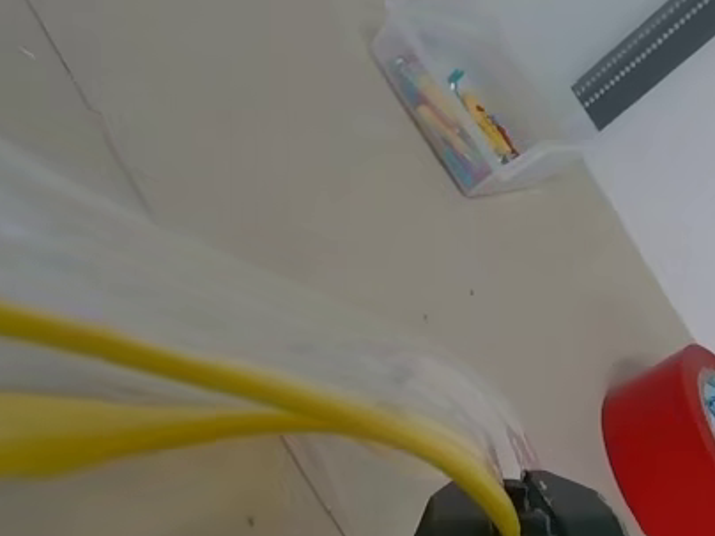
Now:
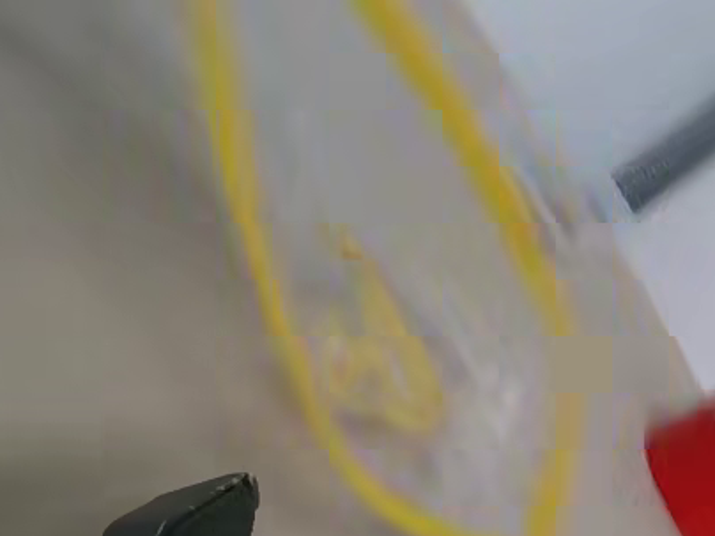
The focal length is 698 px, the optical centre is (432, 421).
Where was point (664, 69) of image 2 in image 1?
out of view
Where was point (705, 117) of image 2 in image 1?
out of view
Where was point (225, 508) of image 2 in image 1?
on the gripper
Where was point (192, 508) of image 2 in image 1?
on the gripper
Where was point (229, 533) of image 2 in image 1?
on the gripper
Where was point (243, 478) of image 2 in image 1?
on the gripper
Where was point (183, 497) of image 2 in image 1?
on the gripper
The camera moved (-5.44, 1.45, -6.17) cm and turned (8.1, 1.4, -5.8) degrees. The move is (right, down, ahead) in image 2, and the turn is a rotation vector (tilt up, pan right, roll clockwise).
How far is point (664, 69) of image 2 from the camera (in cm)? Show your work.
In image 1: out of view, so can't triangulate
Depth ≈ 80.3 cm
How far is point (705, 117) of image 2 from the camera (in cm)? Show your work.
In image 1: out of view, so can't triangulate
Depth ≈ 79.5 cm
